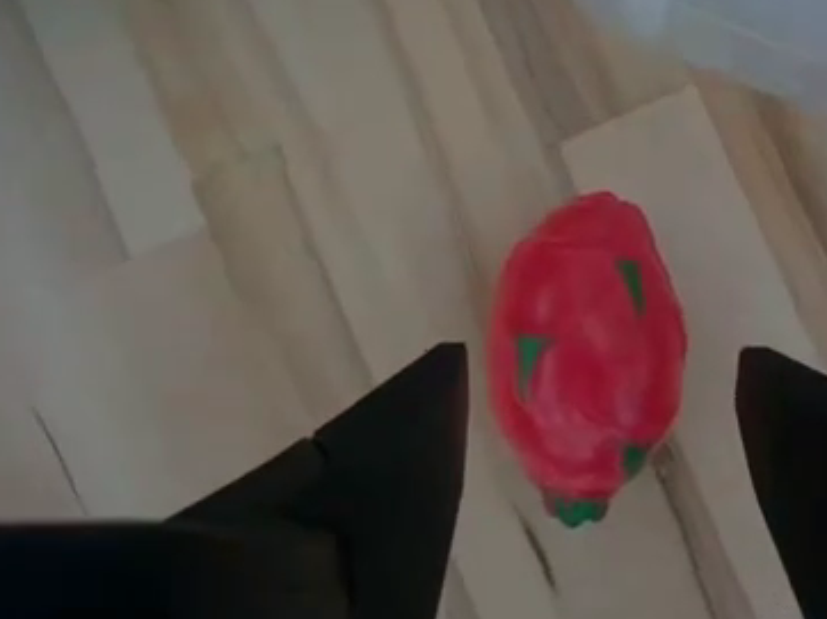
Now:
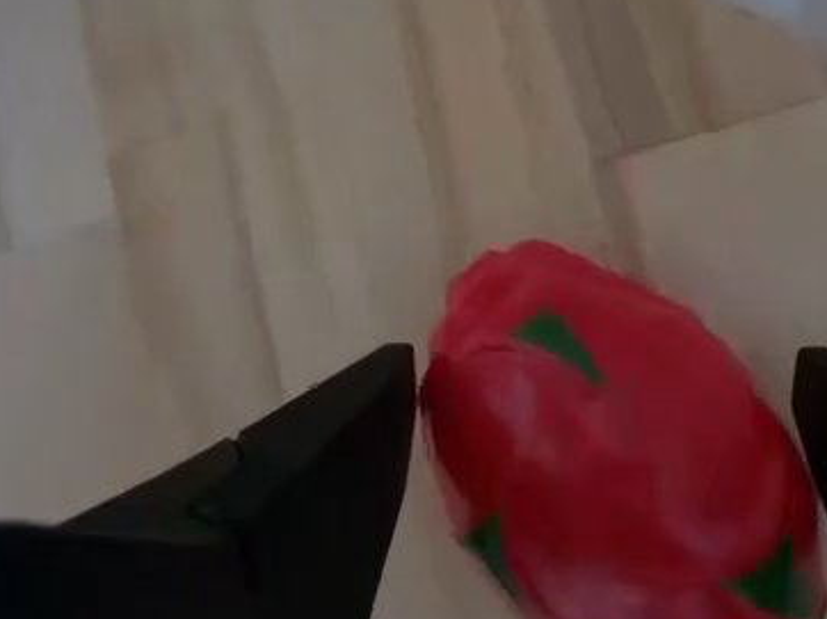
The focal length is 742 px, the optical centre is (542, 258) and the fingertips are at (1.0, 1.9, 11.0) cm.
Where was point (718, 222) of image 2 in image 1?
[630, 179]
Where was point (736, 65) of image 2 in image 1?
[627, 68]
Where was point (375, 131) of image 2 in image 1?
[388, 142]
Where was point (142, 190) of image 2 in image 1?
[222, 203]
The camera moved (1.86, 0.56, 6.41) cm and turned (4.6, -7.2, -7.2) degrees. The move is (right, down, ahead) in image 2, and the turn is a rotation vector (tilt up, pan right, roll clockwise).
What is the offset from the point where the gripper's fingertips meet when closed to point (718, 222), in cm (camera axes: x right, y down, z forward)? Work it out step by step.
Same point in image 1: (630, 179)
Lens distortion: small
Without the rotation = (630, 179) rotated by (-4.6, 7.2, 7.2) degrees = (731, 255)
Disparity in y = 255 - 222 = 33 px
Pixels from centre = 255 - 258 = -3 px
Depth = (focal length × move down - pixels from centre × move ahead) / disparity = (742 × 0.56 - (-3) × 6.41) / 33 = (415.52 - (-19.23)) / 33 = 434.75 / 33 = 13.2 cm
Right of the camera = (x - centre x) × depth / focal length = (718 - 542) × 13.2 / 742 = 3.1 cm
Down from the camera = (y - centre y) × depth / focal length = (222 - 258) × 13.2 / 742 = -0.6 cm
Offset = (right, down, depth) - fingertips = (3.1, -0.6, 13.2) - (1.0, 1.9, 11.0) = (2.1, -2.5, 2.2) cm
Between the fingers? no
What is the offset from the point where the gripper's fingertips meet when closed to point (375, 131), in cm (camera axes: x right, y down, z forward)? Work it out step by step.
Same point in image 1: (388, 142)
Lens distortion: small
Without the rotation = (388, 142) rotated by (-4.6, 7.2, 7.2) degrees = (496, 192)
Disparity in x = 496 - 375 = 121 px
Pixels from centre = 496 - 542 = -46 px
Depth = (focal length × move right - pixels from centre × move ahead) / disparity = (742 × 1.86 - (-46) × 6.41) / 121 = (1380.12 - (-294.86)) / 121 = 1674.98 / 121 = 13.8 cm
Right of the camera = (x - centre x) × depth / focal length = (375 - 542) × 13.8 / 742 = -3.1 cm
Down from the camera = (y - centre y) × depth / focal length = (131 - 258) × 13.8 / 742 = -2.4 cm
Offset = (right, down, depth) - fingertips = (-3.1, -2.4, 13.8) - (1.0, 1.9, 11.0) = (-4.1, -4.3, 2.8) cm
Between the fingers? no
